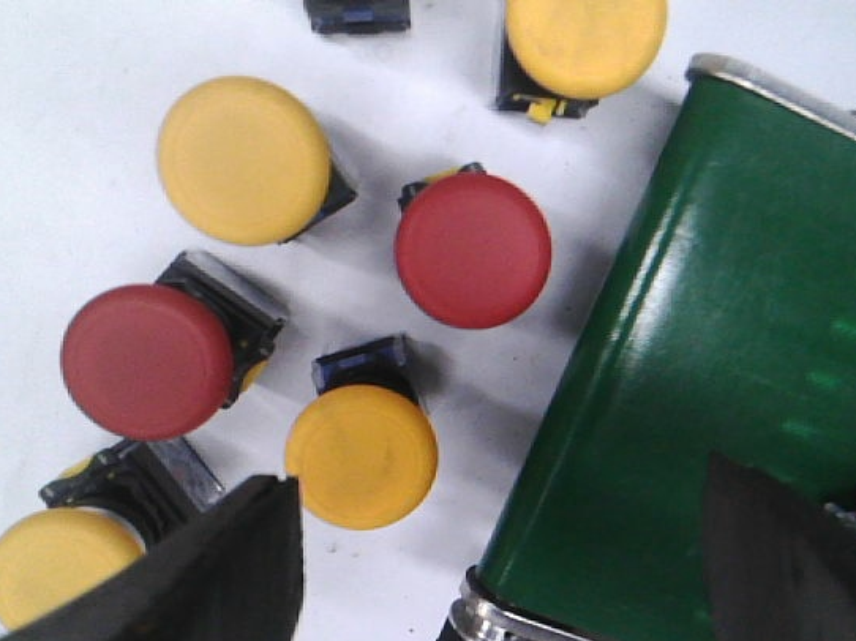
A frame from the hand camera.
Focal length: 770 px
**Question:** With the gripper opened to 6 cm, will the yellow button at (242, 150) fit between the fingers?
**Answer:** Yes

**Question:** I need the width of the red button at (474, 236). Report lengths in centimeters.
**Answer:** I'd say 3.7 cm.

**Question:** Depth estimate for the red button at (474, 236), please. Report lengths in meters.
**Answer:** Estimated at 0.186 m.

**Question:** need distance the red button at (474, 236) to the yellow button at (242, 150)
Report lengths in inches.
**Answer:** approx 2.2 in

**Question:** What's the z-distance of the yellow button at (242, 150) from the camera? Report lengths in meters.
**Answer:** Close to 0.176 m.

